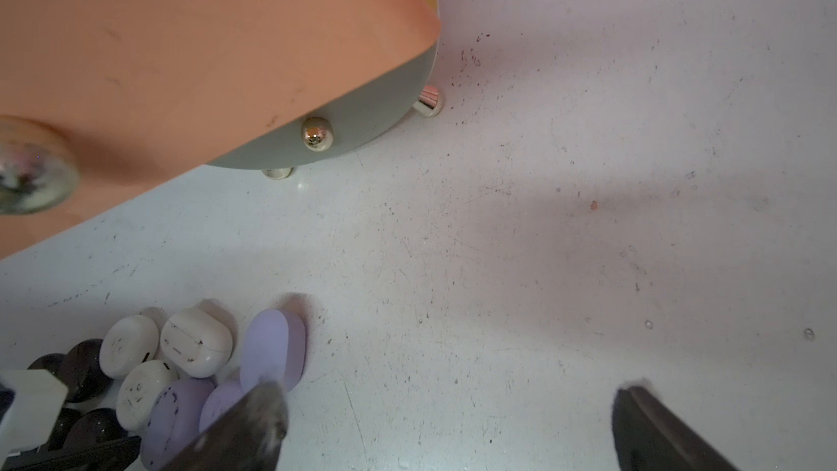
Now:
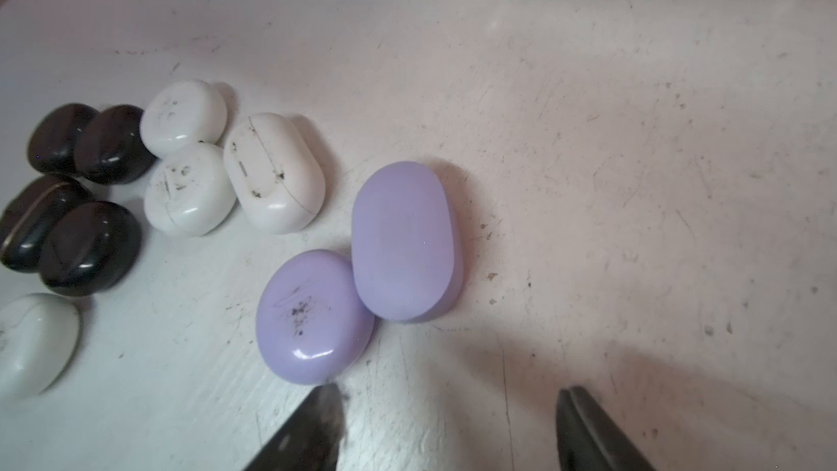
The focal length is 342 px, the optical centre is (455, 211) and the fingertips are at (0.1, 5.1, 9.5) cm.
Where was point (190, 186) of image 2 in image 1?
[144, 396]
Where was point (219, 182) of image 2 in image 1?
[161, 380]
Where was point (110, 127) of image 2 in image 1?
[78, 366]
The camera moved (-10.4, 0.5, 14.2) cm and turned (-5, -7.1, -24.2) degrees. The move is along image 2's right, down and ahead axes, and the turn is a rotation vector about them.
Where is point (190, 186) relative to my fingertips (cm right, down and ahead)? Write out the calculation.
Match in image 1: (144, 396)
Lens distortion: small, but non-square pixels can throw off triangulation
Depth ≈ 17.1 cm
Right of the camera = (x - centre x) · depth / focal length = (190 - 455) · 17.1 / 342 = -13.2 cm
Down from the camera = (y - centre y) · depth / focal length = (186 - 211) · 17.1 / 342 = -1.3 cm
From the fingertips = (right, down, depth) - fingertips = (-13.2, -1.3, 17.1) - (0.1, 5.1, 9.5) = (-13.3, -6.4, 7.6) cm
Is that point where the fingertips would close? no
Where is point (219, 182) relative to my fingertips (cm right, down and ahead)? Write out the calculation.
Match in image 1: (161, 380)
Lens distortion: small, but non-square pixels can throw off triangulation
Depth ≈ 17.3 cm
Right of the camera = (x - centre x) · depth / focal length = (219 - 455) · 17.3 / 342 = -11.9 cm
Down from the camera = (y - centre y) · depth / focal length = (182 - 211) · 17.3 / 342 = -1.5 cm
From the fingertips = (right, down, depth) - fingertips = (-11.9, -1.5, 17.3) - (0.1, 5.1, 9.5) = (-12.0, -6.6, 7.8) cm
Is that point where the fingertips would close? no
